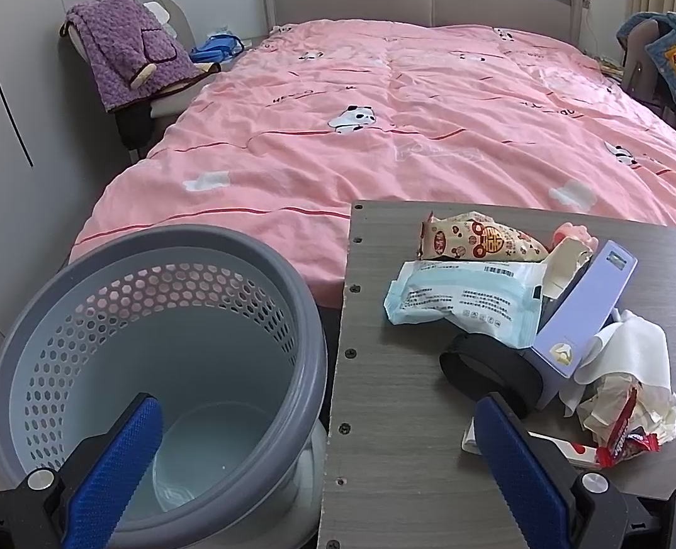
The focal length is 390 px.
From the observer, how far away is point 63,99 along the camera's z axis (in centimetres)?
113.5

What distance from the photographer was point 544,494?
0.065 meters

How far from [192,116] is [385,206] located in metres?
0.698

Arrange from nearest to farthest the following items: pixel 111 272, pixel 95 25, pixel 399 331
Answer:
pixel 399 331 < pixel 111 272 < pixel 95 25

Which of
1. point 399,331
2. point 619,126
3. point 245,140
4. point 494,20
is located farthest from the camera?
point 494,20

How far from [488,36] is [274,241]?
6.022 feet

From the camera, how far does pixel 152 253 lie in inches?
12.83

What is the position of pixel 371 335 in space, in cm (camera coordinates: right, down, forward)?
(2.3, 4.2, 26.3)

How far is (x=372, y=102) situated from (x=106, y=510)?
814mm

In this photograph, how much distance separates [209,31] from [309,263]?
230.0cm

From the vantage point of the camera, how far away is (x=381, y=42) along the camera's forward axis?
1.375 metres

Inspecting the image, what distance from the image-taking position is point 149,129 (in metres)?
1.258

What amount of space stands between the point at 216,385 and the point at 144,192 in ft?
1.189

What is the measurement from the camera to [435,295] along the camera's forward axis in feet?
0.794

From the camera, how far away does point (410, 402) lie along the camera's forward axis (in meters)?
0.226

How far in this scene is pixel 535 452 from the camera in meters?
0.076

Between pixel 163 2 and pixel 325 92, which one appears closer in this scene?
pixel 325 92

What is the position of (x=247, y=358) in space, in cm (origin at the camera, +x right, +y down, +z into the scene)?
(-9.3, 8.7, 38.5)

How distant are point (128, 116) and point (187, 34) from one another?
2.691 feet

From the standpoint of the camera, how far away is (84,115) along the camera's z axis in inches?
50.38

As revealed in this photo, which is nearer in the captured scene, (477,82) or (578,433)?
(578,433)

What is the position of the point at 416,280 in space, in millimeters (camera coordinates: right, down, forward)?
(54, 4, 262)

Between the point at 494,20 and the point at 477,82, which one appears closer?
the point at 477,82
